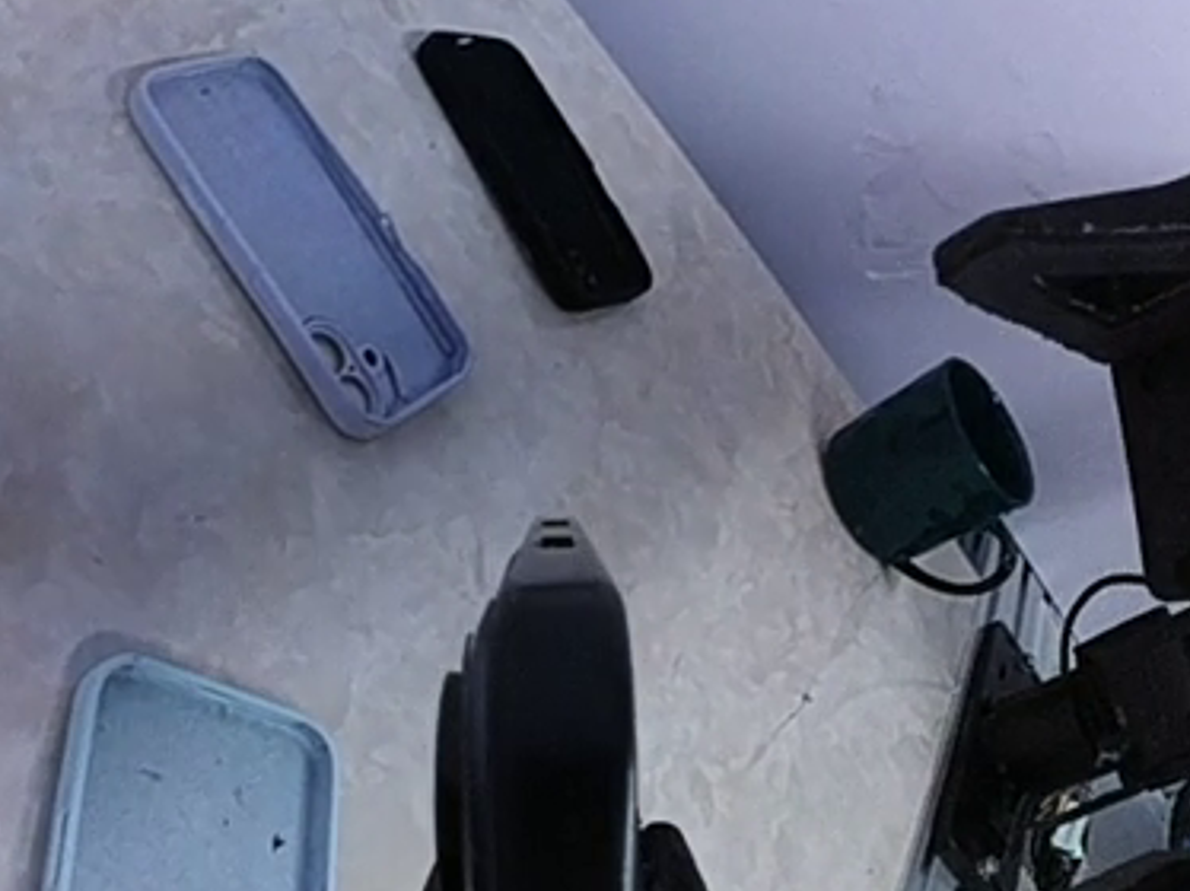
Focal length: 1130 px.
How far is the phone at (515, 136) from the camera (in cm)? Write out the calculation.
Actual size ~ 15.3 cm
Edges: (457, 34), (612, 304)
Size in pixels = sqrt((612 - 457)**2 + (304 - 34)**2) = 311 px
Depth = focal length * actual size / size in pixels = 1130 * 15.3 / 311 = 55.6 cm
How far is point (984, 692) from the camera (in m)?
0.578
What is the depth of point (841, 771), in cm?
46.0
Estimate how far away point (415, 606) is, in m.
0.349
